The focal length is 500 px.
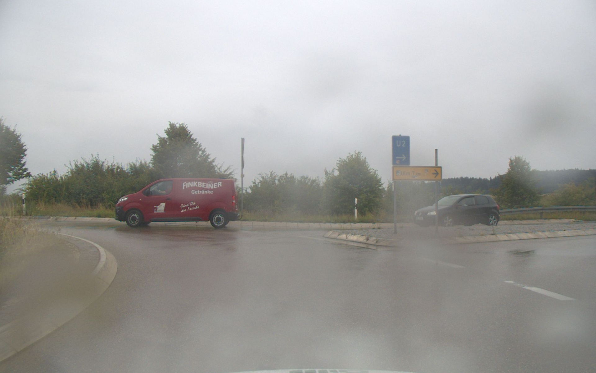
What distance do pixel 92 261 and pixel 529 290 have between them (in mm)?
7381

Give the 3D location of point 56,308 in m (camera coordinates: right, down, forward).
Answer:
(-2.72, 1.31, 5.52)

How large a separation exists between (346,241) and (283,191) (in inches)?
844

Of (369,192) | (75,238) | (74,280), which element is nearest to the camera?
(74,280)

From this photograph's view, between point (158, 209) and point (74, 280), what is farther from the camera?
point (158, 209)

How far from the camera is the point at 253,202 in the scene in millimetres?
31047

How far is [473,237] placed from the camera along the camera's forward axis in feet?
49.2

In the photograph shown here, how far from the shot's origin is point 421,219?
2247 cm

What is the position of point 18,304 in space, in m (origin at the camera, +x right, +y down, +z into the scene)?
(-3.32, 1.34, 5.85)

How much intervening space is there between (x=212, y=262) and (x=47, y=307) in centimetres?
497

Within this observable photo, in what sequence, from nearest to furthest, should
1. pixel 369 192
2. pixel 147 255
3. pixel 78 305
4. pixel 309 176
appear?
pixel 78 305 < pixel 147 255 < pixel 369 192 < pixel 309 176

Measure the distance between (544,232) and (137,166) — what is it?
1078 inches

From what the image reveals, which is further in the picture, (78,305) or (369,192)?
(369,192)

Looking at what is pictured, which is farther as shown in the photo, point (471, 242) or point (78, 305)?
point (471, 242)

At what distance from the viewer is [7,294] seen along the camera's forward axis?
234 inches

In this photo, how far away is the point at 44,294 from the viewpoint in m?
6.20

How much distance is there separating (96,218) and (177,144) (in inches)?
264

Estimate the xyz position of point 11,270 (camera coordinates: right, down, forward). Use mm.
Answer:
(-4370, 1250, 7523)

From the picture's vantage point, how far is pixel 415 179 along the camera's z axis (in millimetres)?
15951

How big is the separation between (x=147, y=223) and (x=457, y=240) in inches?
460

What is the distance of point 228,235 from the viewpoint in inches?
784

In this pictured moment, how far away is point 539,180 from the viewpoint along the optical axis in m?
39.0

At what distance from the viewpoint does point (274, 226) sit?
2230 cm
